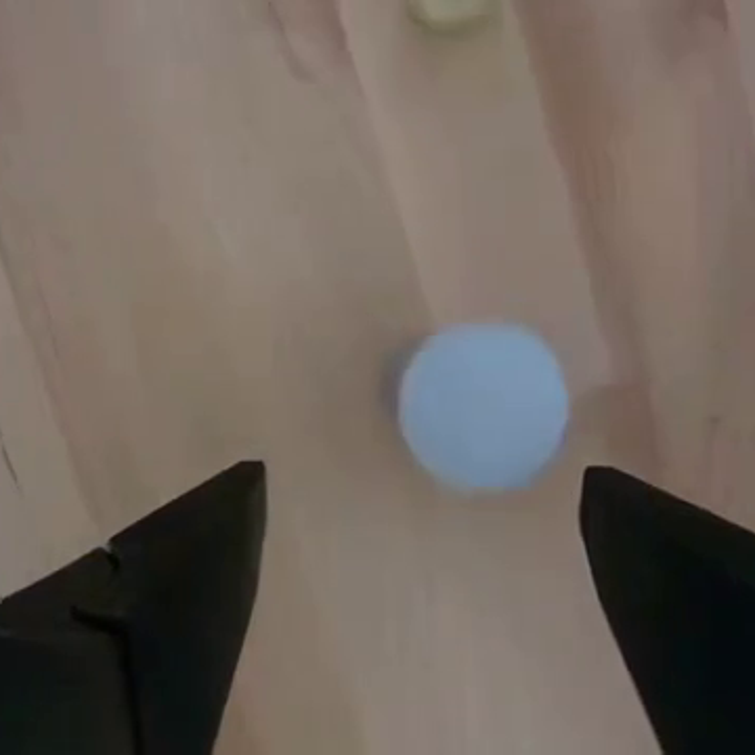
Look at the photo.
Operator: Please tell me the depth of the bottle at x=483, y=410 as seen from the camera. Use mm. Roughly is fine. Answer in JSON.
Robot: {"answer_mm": 97}
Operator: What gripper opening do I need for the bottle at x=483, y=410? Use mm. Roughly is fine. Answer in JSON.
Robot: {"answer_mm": 26}
